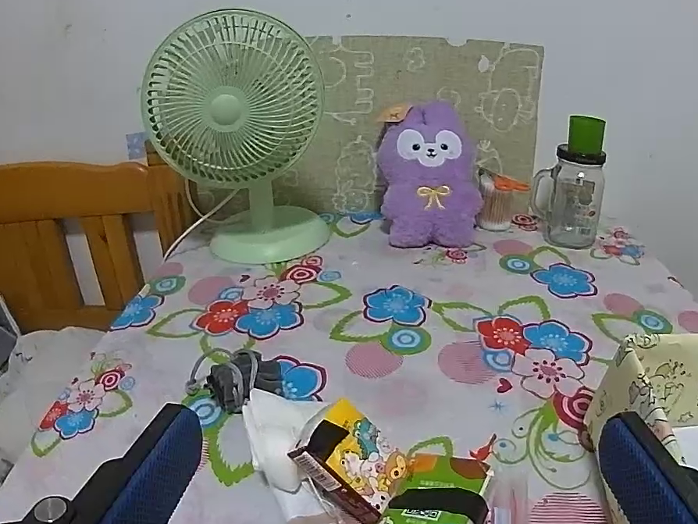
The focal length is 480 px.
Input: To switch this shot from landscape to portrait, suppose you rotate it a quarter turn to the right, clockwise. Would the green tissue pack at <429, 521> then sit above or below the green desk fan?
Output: below
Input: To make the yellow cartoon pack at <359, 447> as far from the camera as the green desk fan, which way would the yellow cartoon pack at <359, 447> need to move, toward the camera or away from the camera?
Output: away from the camera
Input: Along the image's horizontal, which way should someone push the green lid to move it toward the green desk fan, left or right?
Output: left
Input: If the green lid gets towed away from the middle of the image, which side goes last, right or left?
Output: left
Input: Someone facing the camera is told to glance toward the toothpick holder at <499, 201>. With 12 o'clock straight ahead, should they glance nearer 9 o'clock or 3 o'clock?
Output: 9 o'clock
